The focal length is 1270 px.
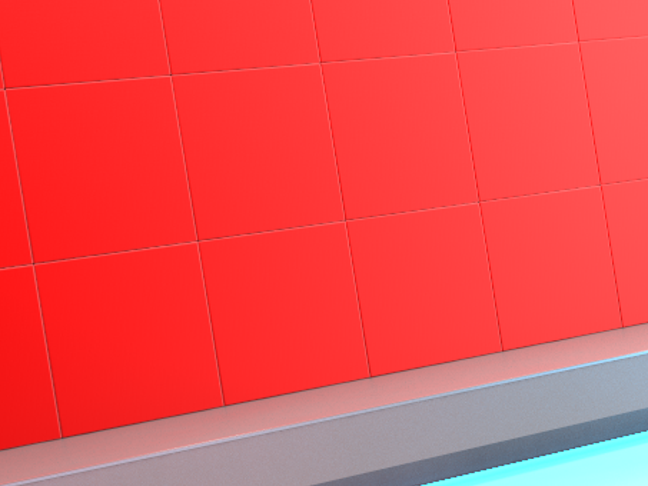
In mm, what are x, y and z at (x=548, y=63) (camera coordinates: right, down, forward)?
(761, -607, 4389)

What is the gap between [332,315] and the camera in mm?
3942

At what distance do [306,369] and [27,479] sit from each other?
1.33m

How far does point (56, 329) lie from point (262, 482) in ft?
3.06

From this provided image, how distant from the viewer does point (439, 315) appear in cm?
411

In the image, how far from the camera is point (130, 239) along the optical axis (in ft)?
12.1

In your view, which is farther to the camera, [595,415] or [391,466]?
[595,415]

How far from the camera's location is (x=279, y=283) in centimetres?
387

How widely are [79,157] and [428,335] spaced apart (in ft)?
4.11

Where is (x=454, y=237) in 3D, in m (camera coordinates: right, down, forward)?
(0.42, -0.01, 4.16)

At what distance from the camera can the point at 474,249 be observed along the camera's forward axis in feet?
13.7

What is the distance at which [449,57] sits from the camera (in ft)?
13.8

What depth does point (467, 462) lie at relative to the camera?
3.41 m

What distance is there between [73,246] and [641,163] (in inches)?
81.4

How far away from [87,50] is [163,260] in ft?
2.12

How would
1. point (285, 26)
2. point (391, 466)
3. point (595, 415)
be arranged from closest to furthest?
point (391, 466), point (595, 415), point (285, 26)

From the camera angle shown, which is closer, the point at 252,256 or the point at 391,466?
the point at 391,466

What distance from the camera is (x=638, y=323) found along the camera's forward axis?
14.6 ft

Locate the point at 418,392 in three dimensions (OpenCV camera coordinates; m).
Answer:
(0.24, 0.39, 3.29)

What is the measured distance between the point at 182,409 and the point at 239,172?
74 centimetres

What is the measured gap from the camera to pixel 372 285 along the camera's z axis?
4.01 meters

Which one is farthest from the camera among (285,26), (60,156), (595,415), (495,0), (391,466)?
(495,0)

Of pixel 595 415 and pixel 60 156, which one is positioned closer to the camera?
pixel 595 415
